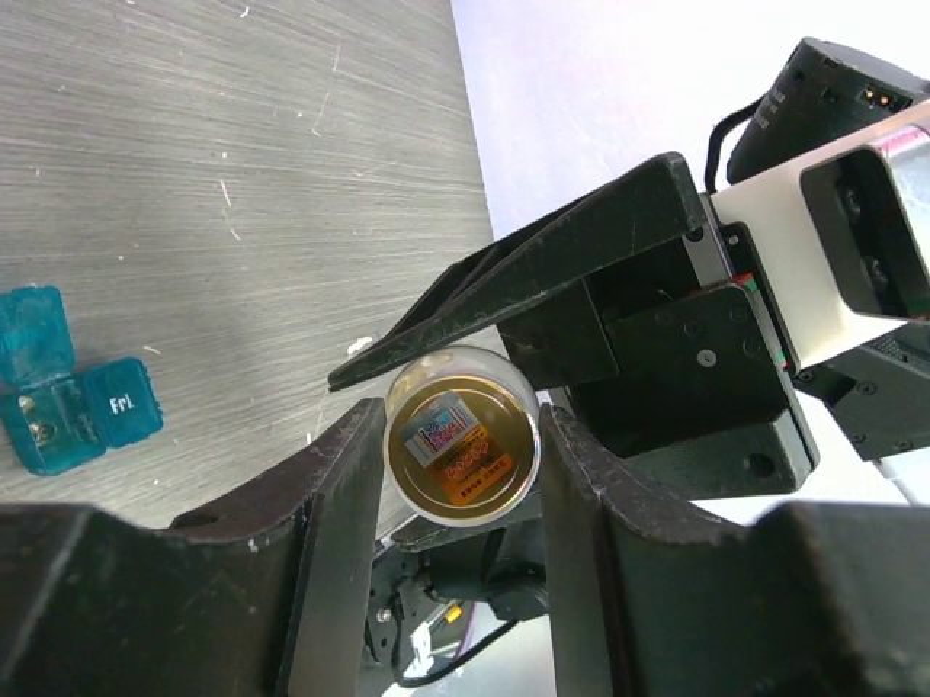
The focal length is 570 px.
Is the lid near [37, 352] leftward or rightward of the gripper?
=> left
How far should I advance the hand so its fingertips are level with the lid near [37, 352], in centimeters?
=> 6.7 centimeters
